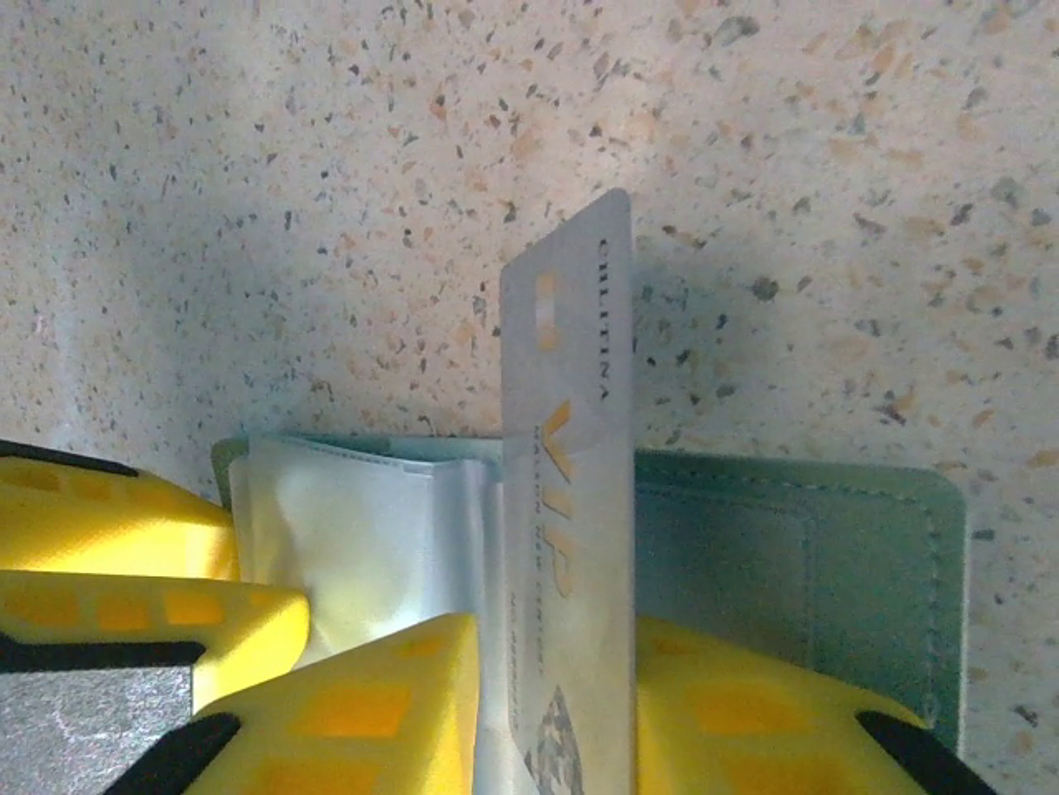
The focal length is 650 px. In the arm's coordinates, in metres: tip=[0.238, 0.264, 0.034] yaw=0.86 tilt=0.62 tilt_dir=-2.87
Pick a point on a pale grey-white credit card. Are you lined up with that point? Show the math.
Pale grey-white credit card: at (565, 290)
Where the gripper would land if lowered straight down: (541, 645)
Offset right in the image ≈ 0.006 m
Offset up in the image ≈ 0.050 m
Image right, in the arm's axes = (cos(yaw), sin(yaw)) = (cos(0.86), sin(0.86)) = (0.652, 0.758)
Image up, in the arm's axes = (-sin(yaw), cos(yaw)) = (-0.758, 0.652)
Move = offset right × image right + offset up × image up = 0.006 × (0.652, 0.758) + 0.050 × (-0.758, 0.652) = (-0.034, 0.037) m
Goal = tip + move = (0.238, 0.264) + (-0.034, 0.037) = (0.204, 0.301) m
Length of the move = √((-0.034)² + 0.037²) = 0.050 m
Lined up (within 0.02 m)? 0.050 ≥ 0.02, so no
